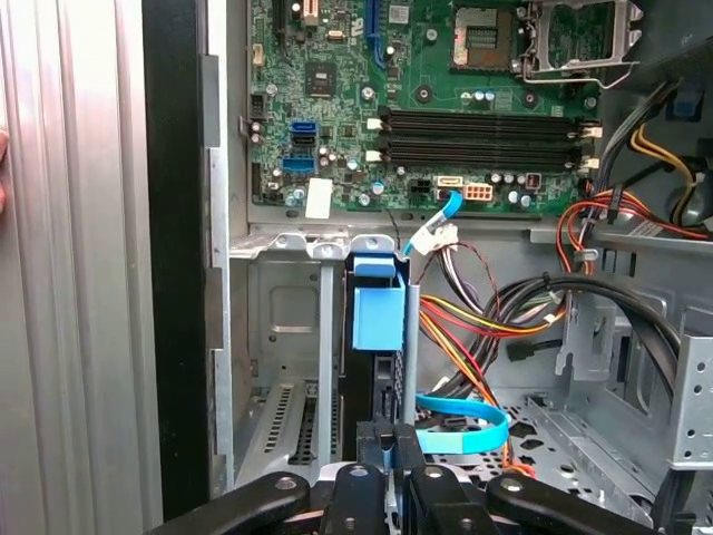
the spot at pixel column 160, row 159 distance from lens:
0.15 m.
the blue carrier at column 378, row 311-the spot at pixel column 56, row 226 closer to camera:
The blue carrier at column 378, row 311.
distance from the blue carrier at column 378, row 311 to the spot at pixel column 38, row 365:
0.30 m.
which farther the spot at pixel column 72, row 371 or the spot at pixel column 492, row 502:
The spot at pixel column 72, row 371.
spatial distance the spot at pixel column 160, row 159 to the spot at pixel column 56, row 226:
0.23 m.
